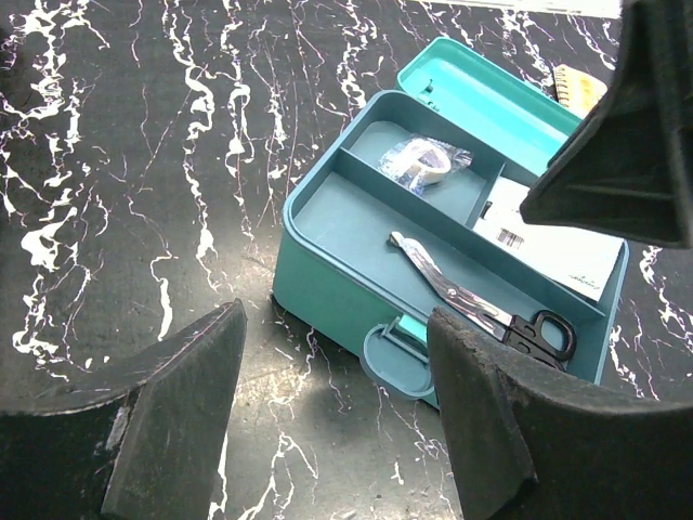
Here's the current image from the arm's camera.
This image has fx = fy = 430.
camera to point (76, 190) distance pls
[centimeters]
35.9 cm
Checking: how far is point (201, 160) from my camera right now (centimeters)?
40.0 cm
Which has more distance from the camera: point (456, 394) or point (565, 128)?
Point (565, 128)
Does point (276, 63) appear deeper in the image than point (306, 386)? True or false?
True
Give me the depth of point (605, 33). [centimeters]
67.4 cm
